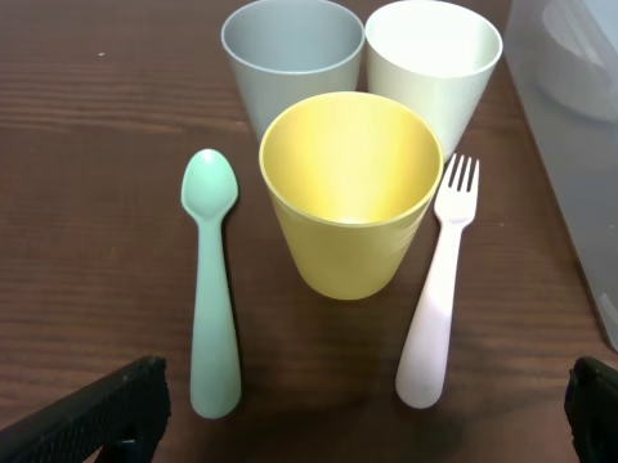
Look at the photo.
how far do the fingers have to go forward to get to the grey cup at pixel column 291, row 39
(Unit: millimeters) In the gripper's forward direction, the gap from the tips to the grey cup at pixel column 291, row 39 measures 206 mm.
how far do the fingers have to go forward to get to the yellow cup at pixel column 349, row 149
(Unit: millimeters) In the gripper's forward direction, the gap from the tips to the yellow cup at pixel column 349, row 149 measures 134 mm.
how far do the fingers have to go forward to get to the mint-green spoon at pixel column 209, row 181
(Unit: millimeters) In the gripper's forward direction, the gap from the tips to the mint-green spoon at pixel column 209, row 181 measures 167 mm.
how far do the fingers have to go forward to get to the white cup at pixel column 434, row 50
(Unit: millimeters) In the gripper's forward direction, the gap from the tips to the white cup at pixel column 434, row 50 measures 213 mm.
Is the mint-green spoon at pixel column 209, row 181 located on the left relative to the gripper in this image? yep
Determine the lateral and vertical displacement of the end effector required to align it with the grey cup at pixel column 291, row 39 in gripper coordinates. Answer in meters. The alignment correction needed for the grey cup at pixel column 291, row 39 in the gripper's own frame is 0.042 m to the left and 0.067 m up.
